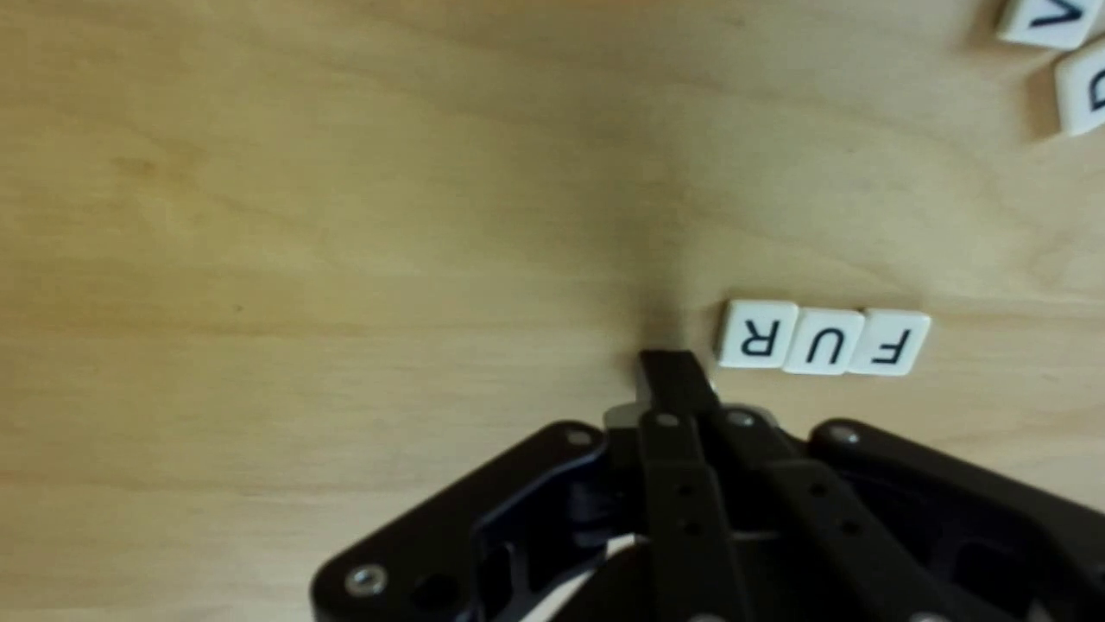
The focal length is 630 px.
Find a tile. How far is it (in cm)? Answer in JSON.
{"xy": [830, 326], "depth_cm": 16.7}
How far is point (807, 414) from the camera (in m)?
0.185
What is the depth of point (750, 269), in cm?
16.0
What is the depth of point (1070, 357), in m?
0.184
